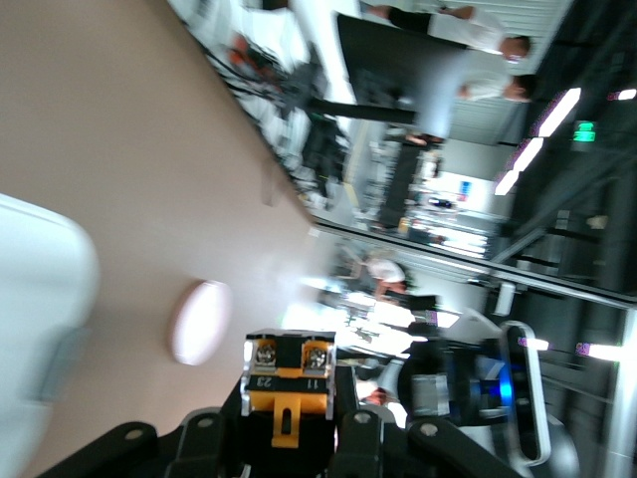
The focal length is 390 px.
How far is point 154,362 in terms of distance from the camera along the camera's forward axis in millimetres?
733

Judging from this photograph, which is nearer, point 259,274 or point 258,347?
point 258,347

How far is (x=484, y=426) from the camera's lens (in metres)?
0.267

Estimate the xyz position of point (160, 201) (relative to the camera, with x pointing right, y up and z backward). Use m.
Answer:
(-0.266, 0.069, -0.636)

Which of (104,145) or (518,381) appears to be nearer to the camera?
(518,381)

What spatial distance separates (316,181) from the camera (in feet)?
4.325

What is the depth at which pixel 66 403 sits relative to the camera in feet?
1.788

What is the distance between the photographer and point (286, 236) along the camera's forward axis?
1297 millimetres

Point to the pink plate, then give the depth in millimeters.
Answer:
(199, 322), 851 millimeters

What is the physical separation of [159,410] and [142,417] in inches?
2.18

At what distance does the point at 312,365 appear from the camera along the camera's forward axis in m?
0.123

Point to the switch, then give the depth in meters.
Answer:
(289, 387), 0.118 meters

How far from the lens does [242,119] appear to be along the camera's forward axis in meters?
0.825

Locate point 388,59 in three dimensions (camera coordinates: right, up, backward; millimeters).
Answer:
(171, 469, -978)

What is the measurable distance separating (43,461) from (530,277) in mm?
1365

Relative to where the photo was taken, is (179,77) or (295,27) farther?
(295,27)

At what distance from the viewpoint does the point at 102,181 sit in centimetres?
51.0

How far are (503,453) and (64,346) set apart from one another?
0.536 meters

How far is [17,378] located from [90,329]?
0.106 m
